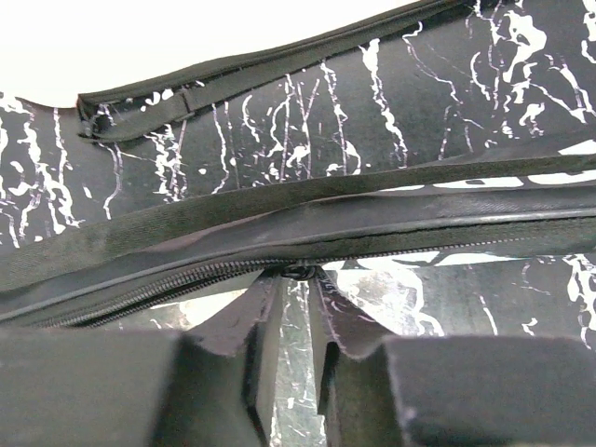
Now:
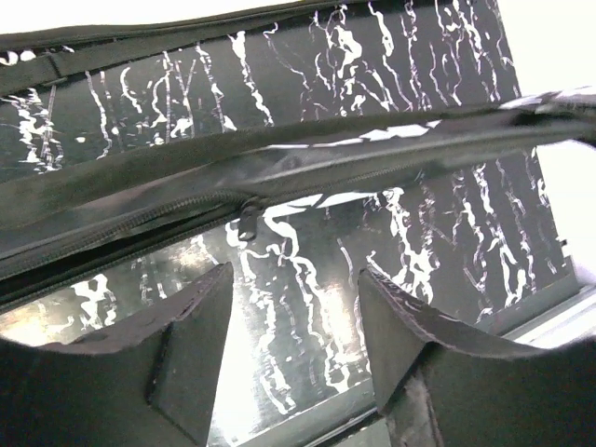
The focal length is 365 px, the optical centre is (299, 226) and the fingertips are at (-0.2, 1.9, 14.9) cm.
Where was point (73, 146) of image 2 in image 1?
[195, 178]
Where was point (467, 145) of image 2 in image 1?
out of view
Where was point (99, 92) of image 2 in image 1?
[222, 123]
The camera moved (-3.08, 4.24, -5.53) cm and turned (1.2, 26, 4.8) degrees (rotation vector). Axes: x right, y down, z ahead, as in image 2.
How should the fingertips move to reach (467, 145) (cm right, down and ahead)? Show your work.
Match in image 1: out of view, so can't triangulate
Depth ≈ 20.2 cm
Right of the camera = (x − centre x) × depth / focal length = (467 − 299) × 20.2 / 365 = 9.3 cm
Down from the camera = (y − centre y) × depth / focal length = (145 − 226) × 20.2 / 365 = -4.5 cm
From the fingertips = (right, down, depth) − fingertips = (9.3, -4.5, 20.2) − (-0.2, 1.9, 14.9) = (9.5, -6.4, 5.3) cm
Between the fingers? no
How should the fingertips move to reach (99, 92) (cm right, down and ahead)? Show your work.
Match in image 1: (222, 123)
Lens distortion: small
Corrected for the turn = (222, 123) rotated by (-1.2, -26, -4.8) degrees = (5, 124)
Disparity in x = 5 − 99 = -94 px
Pixels from centre = 5 − 299 = -294 px
Depth = (focal length × move right − pixels from centre × move ahead) / disparity = (365 × (-3.08) − (-294) × (-5.53)) / (-94) = (-1124.2 − 1625.82) / (-94) = -2750.02 / (-94) = 29.3 cm
Right of the camera ≈ -16.3 cm
Down from the camera ≈ -10.9 cm
From the fingertips = (right, down, depth) − fingertips = (-16.3, -10.9, 29.3) − (-0.2, 1.9, 14.9) = (-16.1, -12.8, 14.4) cm
Between the fingers? no
